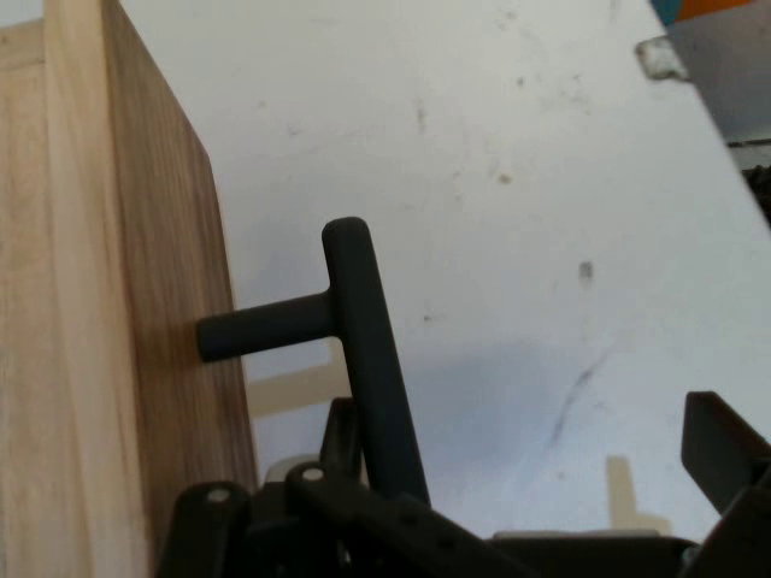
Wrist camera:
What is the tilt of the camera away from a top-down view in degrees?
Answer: 22°
